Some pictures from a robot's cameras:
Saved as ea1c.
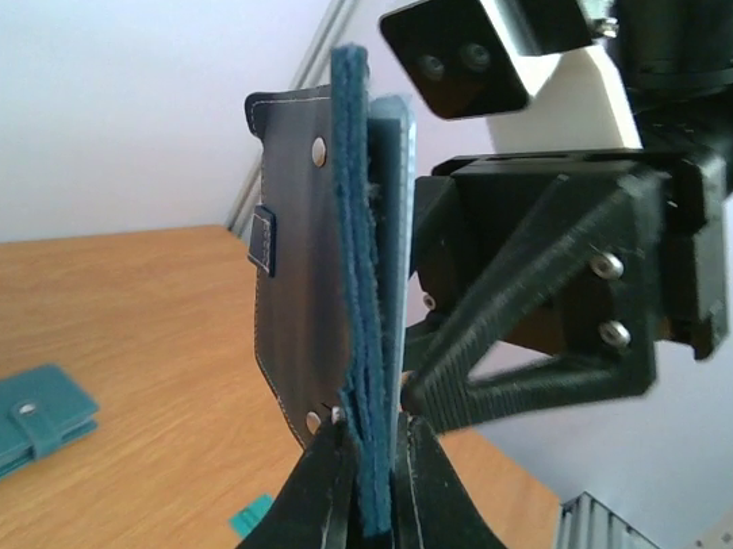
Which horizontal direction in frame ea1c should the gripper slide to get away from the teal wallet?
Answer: right
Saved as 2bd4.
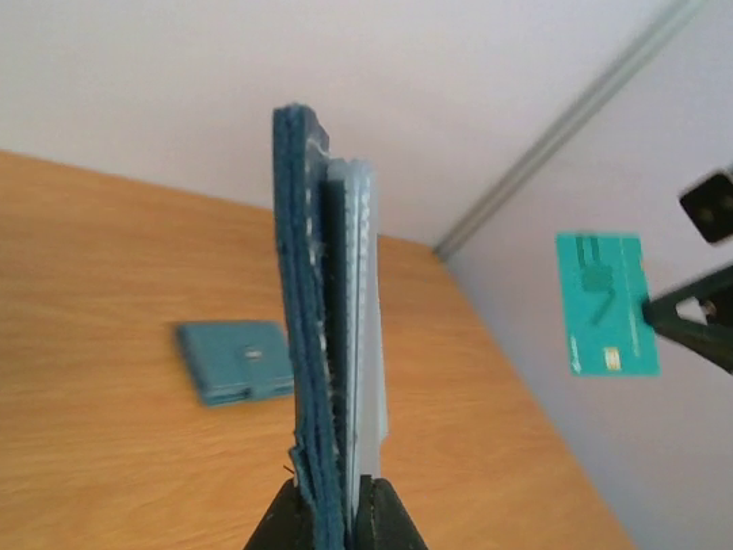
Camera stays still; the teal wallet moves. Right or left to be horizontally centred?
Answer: right
